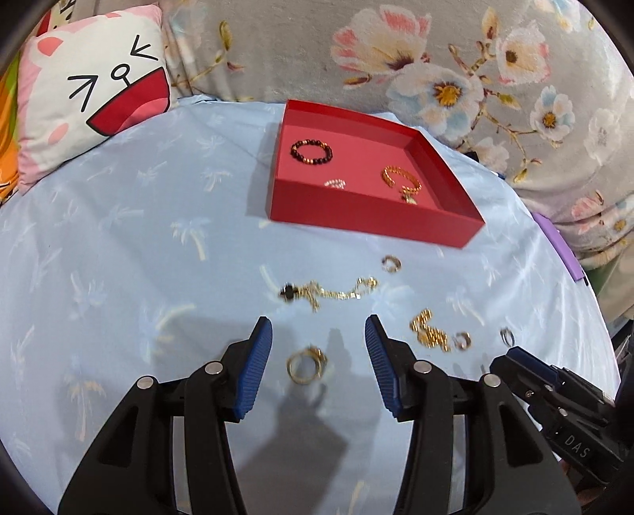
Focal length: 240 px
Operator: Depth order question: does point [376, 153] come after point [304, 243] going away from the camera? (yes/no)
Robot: yes
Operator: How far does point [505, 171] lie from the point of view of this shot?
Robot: 50.2 centimeters
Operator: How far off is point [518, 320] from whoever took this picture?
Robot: 21.1 centimeters
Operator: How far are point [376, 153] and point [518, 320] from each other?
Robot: 32.6 centimeters
